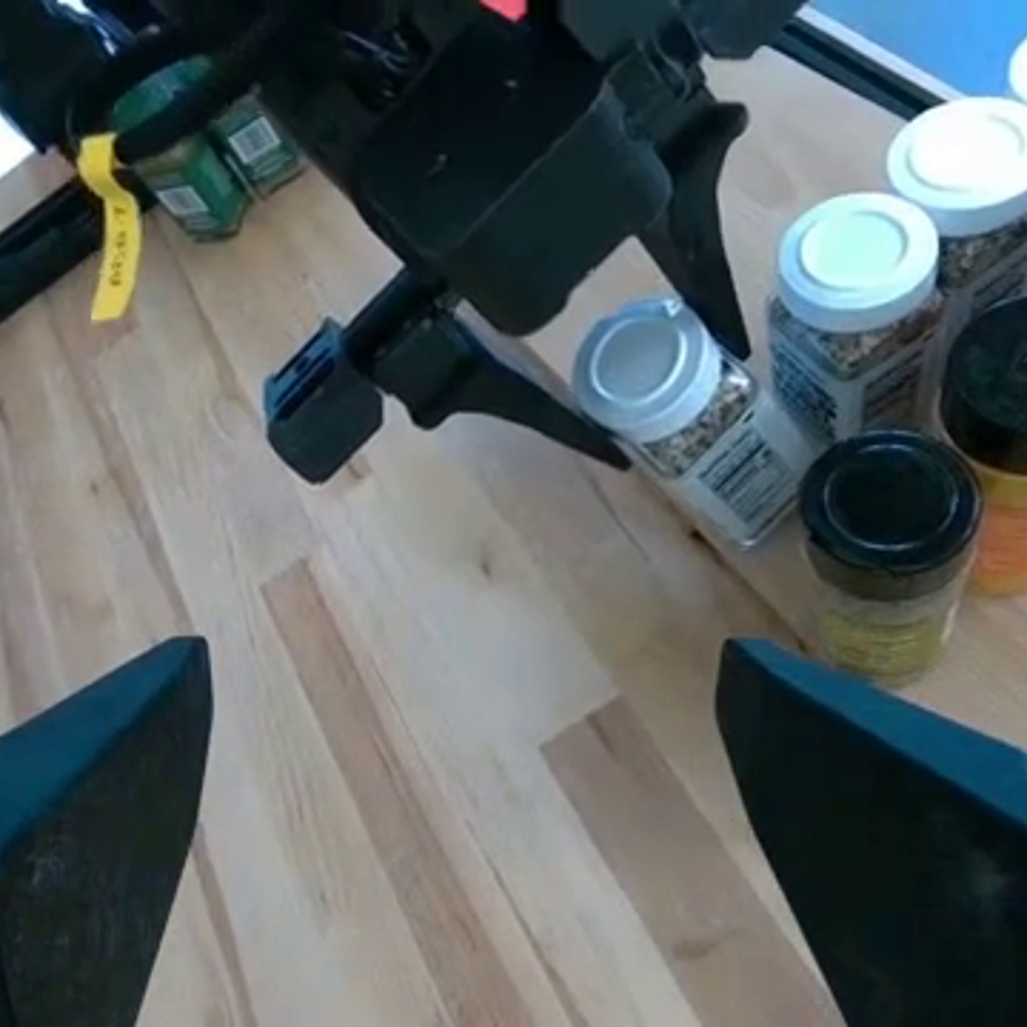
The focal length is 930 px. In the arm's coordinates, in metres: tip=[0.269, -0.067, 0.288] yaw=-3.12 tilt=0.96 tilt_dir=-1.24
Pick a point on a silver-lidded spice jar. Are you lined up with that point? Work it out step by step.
Silver-lidded spice jar: pixel (666, 403)
Where the gripper would land if lowered vertically: (725, 937)
Offset right in the image ≈ 0.022 m, ignoring height (the point only appears left of the landing spot because of the viewpoint)
Offset up in the image ≈ 0.131 m
Image right, in the arm's axes = (cos(yaw), sin(yaw)) = (cos(-3.12), sin(-3.12)) = (-1.000, -0.022)
Image up, in the arm's axes = (-sin(yaw), cos(yaw)) = (0.022, -1.000)
Move = offset right × image right + offset up × image up = 0.022 × (-1.000, -0.022) + 0.131 × (0.022, -1.000) = (-0.019, -0.131) m
Target = tip + move = (0.269, -0.067) + (-0.019, -0.131) = (0.250, -0.198) m
Length of the move = √((-0.019)² + (-0.131)²) = 0.132 m
Lined up (within 0.02 m)? 0.132 ≥ 0.02, so no
